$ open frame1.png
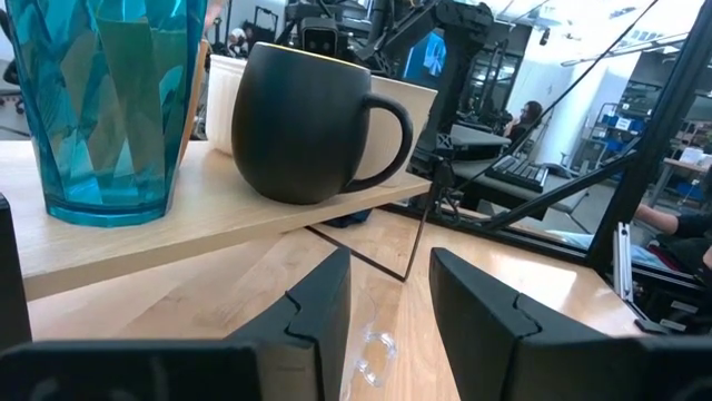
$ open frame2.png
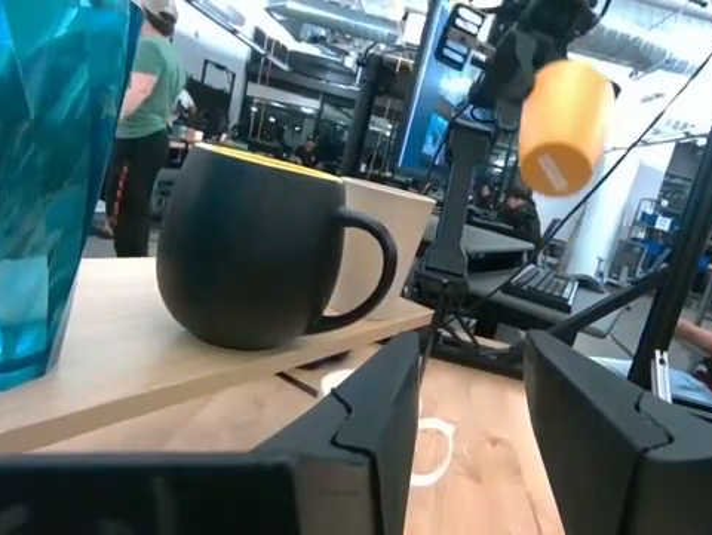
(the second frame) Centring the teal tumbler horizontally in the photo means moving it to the right.
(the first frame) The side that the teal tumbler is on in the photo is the left.
